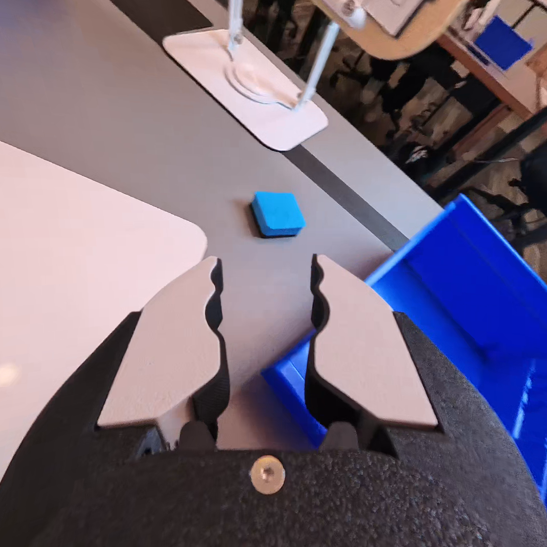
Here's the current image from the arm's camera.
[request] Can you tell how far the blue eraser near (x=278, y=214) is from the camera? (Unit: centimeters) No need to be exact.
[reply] About 31 cm.
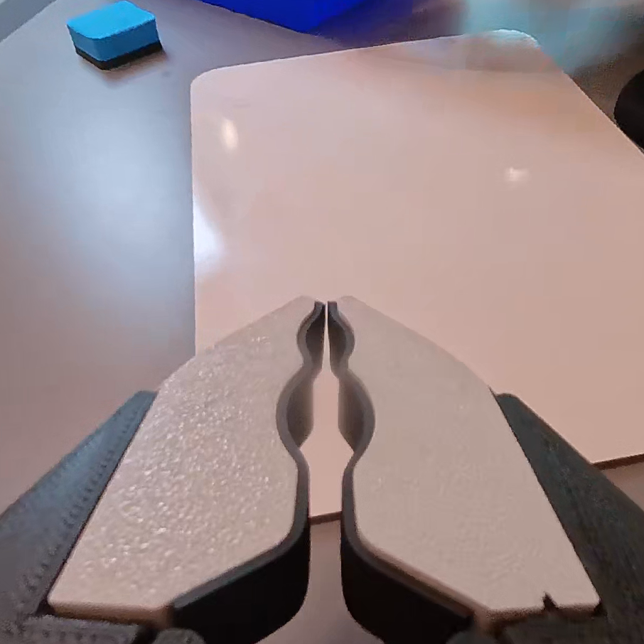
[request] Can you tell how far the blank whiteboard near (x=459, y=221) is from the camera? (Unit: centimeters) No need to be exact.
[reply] About 27 cm.
